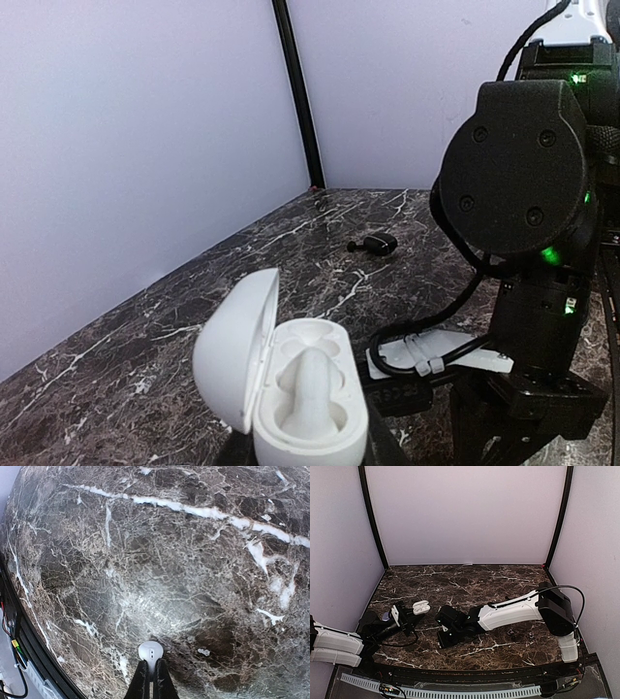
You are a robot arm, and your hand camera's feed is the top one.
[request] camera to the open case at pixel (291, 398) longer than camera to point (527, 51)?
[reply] No.
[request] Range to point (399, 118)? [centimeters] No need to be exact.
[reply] About 80 cm.
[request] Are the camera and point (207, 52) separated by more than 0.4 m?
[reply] Yes.
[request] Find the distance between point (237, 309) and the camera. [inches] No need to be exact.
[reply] About 3 in.
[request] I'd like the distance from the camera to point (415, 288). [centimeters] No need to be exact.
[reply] About 41 cm.
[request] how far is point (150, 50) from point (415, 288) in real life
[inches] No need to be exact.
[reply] About 26 in.
